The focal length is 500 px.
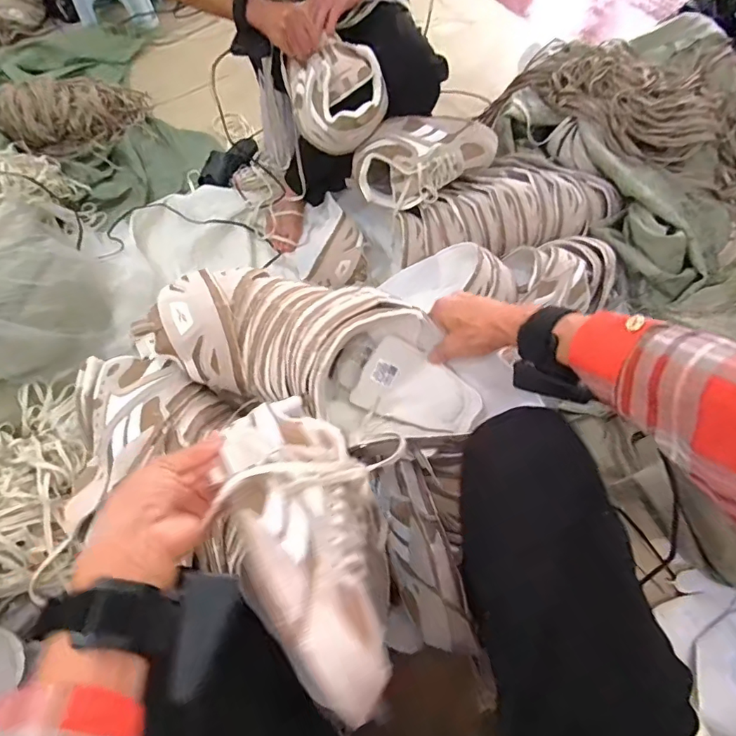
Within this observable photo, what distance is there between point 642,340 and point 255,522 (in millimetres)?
292

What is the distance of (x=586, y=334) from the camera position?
1.213ft

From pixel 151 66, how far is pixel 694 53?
4.917 ft

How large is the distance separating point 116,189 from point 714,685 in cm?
157.2

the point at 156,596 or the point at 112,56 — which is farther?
the point at 112,56

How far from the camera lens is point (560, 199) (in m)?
0.98

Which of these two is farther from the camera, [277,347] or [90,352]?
[90,352]

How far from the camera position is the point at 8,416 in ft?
2.89

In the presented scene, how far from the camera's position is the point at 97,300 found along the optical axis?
3.205ft

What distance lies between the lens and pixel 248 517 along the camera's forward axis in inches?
13.83

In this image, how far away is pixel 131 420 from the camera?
0.54 metres

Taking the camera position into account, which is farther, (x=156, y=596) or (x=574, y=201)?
(x=574, y=201)

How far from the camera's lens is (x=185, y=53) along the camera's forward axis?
154.2 centimetres

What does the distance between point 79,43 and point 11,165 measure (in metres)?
0.77

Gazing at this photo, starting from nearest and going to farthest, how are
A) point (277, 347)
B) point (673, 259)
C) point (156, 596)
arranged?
point (156, 596) < point (277, 347) < point (673, 259)

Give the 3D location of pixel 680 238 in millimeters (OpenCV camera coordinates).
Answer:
(561, -233, 895)

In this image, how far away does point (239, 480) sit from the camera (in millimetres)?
360

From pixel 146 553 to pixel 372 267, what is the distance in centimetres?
88.1

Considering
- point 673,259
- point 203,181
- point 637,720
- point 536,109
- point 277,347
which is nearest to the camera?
point 637,720

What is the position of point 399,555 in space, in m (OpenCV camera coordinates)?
(0.039, 0.226, 0.600)

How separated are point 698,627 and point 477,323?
61.4 cm

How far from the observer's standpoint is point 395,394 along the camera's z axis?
53.8 cm

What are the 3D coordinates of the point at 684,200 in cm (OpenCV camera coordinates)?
(66.6, -35.3, 104.8)
